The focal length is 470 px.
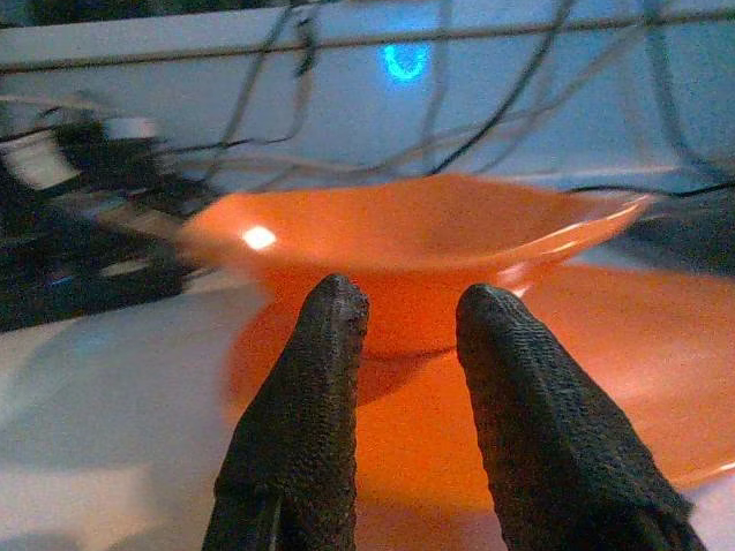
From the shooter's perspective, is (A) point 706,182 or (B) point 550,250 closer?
(B) point 550,250

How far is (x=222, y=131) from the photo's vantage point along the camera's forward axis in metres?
0.533

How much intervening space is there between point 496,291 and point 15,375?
0.227 meters

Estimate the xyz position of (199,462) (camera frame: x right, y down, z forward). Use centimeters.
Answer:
(-5.6, 6.2, 15.3)

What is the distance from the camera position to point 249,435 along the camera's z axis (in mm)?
63

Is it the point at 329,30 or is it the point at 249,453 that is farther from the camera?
the point at 329,30

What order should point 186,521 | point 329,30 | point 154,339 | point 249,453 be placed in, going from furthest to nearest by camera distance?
point 329,30 → point 154,339 → point 186,521 → point 249,453

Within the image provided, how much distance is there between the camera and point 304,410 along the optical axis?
6.4 cm

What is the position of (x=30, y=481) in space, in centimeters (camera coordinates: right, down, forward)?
(-11.0, 6.7, 15.2)

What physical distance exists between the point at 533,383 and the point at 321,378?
0.031m

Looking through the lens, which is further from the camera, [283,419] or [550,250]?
[550,250]

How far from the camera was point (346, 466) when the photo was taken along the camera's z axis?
6.4 centimetres

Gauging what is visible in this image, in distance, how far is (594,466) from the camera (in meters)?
0.056

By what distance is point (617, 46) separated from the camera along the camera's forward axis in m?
0.491

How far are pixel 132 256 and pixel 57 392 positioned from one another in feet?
0.483

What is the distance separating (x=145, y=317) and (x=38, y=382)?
2.74 inches

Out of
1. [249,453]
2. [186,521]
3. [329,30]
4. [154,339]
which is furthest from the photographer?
[329,30]

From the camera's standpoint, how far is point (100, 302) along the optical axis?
31.1 centimetres

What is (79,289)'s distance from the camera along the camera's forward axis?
30.9 cm

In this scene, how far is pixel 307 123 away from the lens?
1.737 ft

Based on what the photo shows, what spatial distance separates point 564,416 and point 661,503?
14 millimetres

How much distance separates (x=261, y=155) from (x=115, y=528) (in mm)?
460

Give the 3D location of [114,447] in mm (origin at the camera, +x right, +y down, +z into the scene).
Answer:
(-89, 61, 164)
